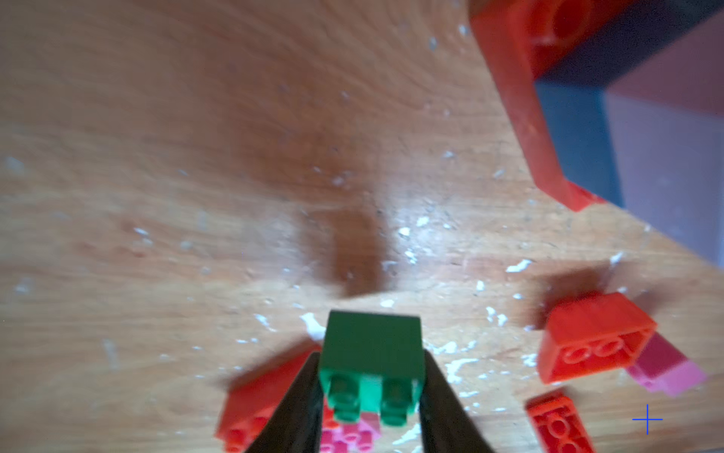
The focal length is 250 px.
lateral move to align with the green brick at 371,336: right: 0.2cm
